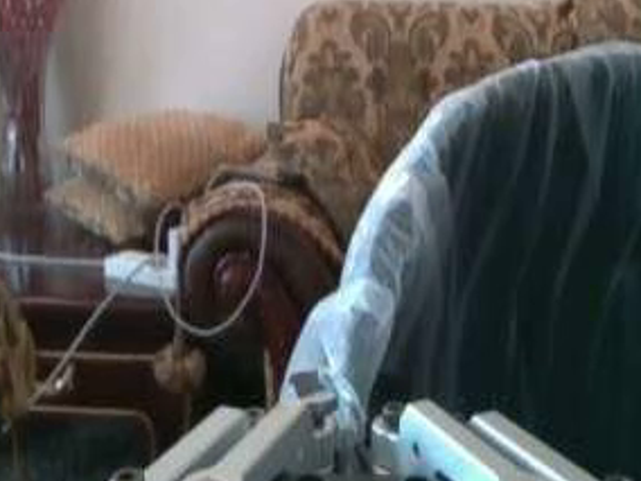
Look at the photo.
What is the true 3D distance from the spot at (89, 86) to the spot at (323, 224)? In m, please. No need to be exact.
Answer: 1.2 m
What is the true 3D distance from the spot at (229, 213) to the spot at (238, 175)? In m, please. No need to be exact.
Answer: 0.2 m
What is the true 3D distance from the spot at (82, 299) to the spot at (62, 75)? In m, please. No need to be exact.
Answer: 1.0 m
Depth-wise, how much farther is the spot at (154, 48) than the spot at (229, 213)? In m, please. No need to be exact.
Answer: 0.9 m
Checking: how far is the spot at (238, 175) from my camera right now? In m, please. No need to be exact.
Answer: 1.6 m
